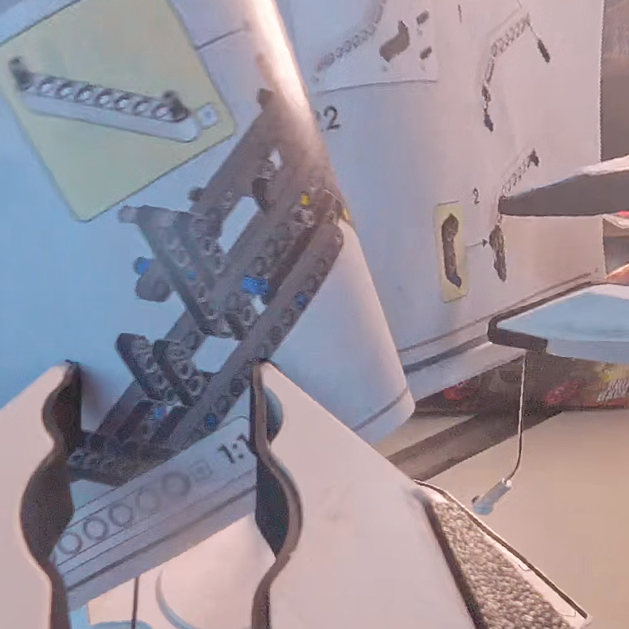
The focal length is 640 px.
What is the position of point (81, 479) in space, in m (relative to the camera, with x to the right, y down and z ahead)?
(-0.058, 0.041, 0.146)

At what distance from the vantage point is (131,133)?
0.505 feet

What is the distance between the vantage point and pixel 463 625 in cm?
7.6

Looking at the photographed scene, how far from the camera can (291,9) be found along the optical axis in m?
0.205

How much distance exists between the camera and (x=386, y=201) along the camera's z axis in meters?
0.223

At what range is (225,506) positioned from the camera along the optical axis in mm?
159

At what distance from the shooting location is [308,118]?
177 millimetres

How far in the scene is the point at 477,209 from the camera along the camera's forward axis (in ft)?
0.850

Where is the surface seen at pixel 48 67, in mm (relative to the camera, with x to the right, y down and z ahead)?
(-62, -54, 148)

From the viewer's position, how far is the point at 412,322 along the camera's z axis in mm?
229

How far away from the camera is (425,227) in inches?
9.29
